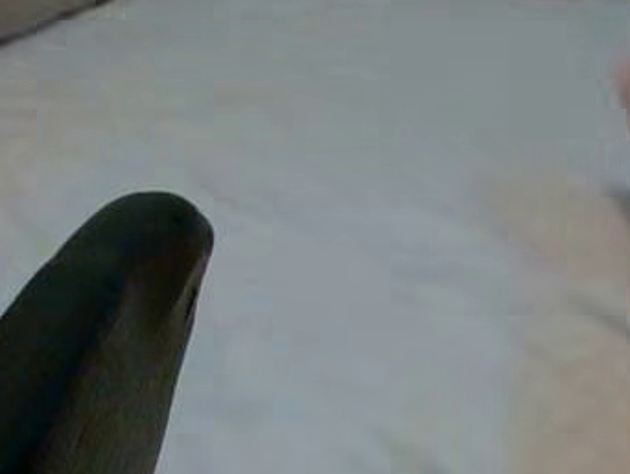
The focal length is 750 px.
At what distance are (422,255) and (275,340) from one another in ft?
0.366

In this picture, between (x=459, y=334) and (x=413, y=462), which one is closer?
(x=413, y=462)

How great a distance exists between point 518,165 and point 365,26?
39.2 cm

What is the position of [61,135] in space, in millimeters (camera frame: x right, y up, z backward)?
(-201, 81, -616)

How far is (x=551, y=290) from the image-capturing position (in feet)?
1.346

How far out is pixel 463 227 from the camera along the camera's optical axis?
18.67 inches

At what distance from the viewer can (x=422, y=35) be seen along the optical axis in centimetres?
84.8

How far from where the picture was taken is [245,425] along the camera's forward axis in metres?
0.335

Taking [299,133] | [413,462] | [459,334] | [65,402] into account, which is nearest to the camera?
[65,402]

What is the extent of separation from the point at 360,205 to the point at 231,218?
0.085m

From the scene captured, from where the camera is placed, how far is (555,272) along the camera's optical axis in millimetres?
425

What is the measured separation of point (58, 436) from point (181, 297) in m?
0.033

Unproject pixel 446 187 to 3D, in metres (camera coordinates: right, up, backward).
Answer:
(0.093, 0.034, -0.525)

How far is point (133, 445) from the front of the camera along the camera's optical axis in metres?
0.082

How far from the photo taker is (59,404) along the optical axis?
2.56 inches

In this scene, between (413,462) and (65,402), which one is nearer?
(65,402)

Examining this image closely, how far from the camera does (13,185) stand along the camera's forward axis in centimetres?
53.9

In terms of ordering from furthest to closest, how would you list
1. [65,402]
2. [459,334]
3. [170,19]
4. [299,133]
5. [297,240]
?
1. [170,19]
2. [299,133]
3. [297,240]
4. [459,334]
5. [65,402]

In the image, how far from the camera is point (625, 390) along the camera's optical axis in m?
0.339

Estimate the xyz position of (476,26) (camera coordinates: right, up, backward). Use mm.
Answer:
(194, 253, -879)

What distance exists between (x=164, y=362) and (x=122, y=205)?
20 millimetres

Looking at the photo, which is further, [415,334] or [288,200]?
[288,200]

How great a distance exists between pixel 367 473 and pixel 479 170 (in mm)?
296
